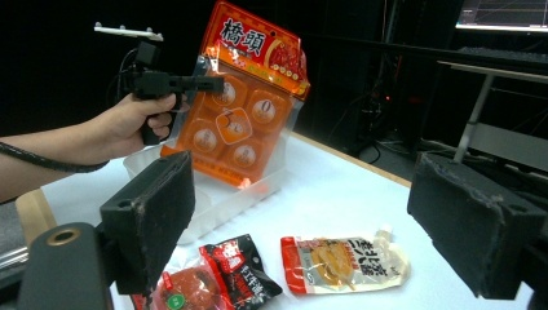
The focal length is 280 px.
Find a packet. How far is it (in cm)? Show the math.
Pixel: (357, 264)
Edge pixels: (284, 268), (405, 257)
Span in the image = √((405 - 284)² + (268 - 257)²) = 121 px
Actual span ≈ 16.0 cm
Depth = focal length · actual span / span in the image = 280 · 16.0 / 121 = 37.0 cm
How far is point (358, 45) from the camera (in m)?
1.226
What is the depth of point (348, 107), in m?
1.666
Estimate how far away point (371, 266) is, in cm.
35.3
